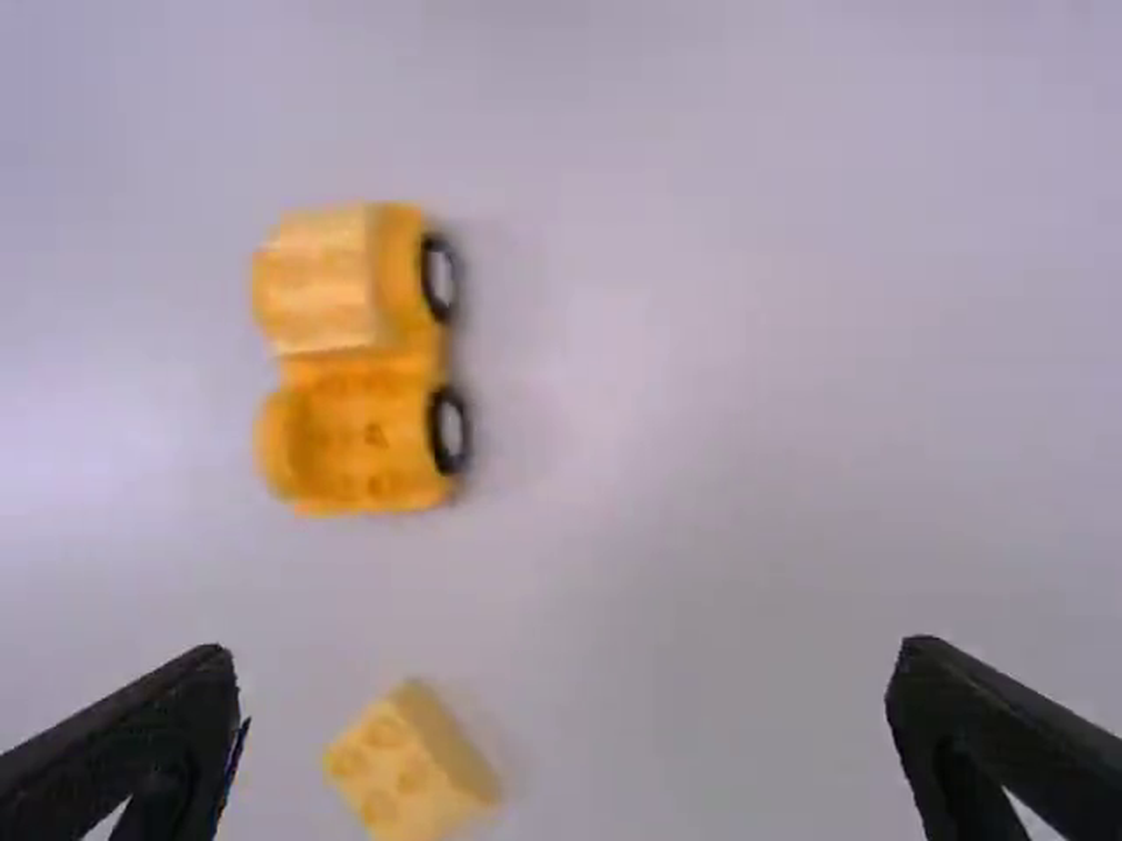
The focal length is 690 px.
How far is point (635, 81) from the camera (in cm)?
22.1
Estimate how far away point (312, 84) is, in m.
0.243
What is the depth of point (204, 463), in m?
0.245
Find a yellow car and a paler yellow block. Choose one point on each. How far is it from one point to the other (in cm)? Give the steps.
Yellow car: pixel (356, 284), depth ≈ 19.4 cm
Paler yellow block: pixel (404, 766), depth ≈ 20.5 cm
Gap in the image plane ≈ 14.3 cm
Depth gap = 20.5 - 19.4 = 1.1 cm
Distance = √(gap in the image plane² + depth gap²) = √(14.3² + 1.1²) = 14.3 cm
